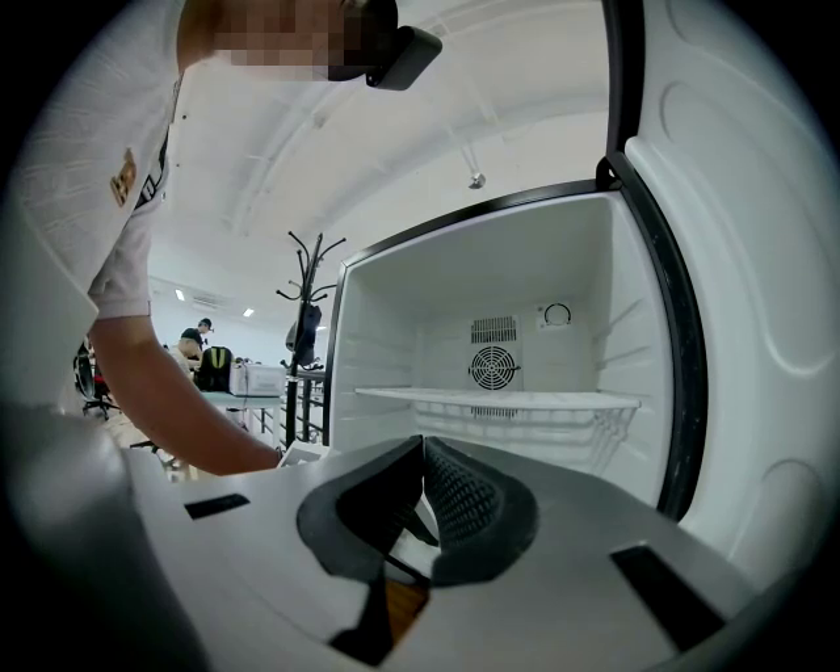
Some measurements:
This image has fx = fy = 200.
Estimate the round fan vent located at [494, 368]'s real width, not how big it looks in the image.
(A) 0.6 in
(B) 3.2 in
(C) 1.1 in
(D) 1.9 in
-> (B) 3.2 in
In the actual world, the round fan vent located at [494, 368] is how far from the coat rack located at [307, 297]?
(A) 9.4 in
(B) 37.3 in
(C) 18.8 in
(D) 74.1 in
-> (B) 37.3 in
